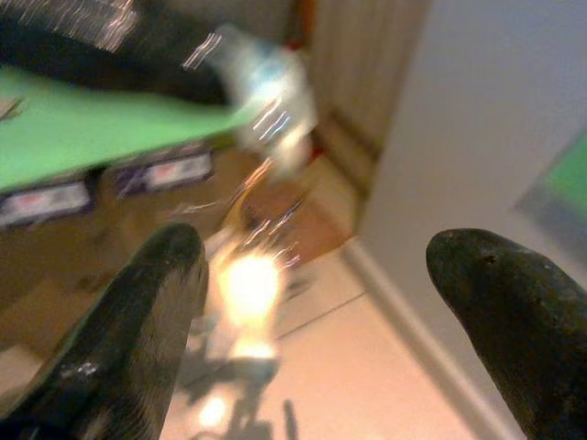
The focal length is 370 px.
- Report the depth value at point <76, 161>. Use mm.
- 457 mm
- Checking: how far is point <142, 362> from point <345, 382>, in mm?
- 822 mm
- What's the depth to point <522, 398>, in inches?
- 2.7 in
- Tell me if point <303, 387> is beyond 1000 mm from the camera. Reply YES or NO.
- NO
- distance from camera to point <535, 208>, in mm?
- 478 mm
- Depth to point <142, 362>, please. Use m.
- 0.063 m
